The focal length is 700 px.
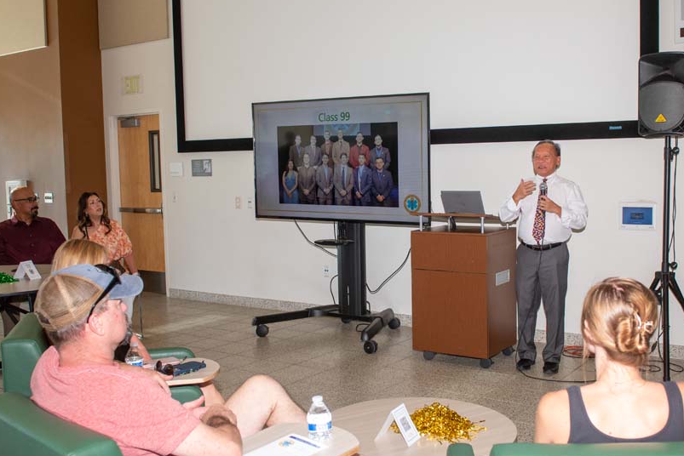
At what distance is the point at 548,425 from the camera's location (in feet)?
5.80

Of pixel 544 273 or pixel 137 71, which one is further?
pixel 137 71

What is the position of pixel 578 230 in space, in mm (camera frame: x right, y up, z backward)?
(1750, -21, -5148)

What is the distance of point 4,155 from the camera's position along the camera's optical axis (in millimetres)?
9147

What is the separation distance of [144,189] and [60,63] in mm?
1748

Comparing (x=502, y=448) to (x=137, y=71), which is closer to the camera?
(x=502, y=448)

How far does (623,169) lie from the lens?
5.26 meters

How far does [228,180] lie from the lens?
7.69 meters

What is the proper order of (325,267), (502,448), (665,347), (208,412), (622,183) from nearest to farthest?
1. (502,448)
2. (208,412)
3. (665,347)
4. (622,183)
5. (325,267)

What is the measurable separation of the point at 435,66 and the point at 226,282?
3443mm

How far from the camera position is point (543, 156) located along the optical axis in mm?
4887

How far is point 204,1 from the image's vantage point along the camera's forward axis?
24.9 feet

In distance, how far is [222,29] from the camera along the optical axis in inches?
294

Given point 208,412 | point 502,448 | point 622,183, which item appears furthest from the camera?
point 622,183

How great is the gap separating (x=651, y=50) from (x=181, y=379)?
160 inches

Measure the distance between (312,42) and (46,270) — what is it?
3.23 meters

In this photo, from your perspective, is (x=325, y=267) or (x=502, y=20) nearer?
(x=502, y=20)

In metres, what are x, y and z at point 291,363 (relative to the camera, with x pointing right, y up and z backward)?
(-0.38, -1.03, -5.36)

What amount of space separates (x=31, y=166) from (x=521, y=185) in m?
6.46

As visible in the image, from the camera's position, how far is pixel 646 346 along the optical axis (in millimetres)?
1786

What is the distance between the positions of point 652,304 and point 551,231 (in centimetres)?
320

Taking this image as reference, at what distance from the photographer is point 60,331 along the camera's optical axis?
2022 millimetres

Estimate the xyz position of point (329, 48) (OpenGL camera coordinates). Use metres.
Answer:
(-0.12, 1.73, -6.71)
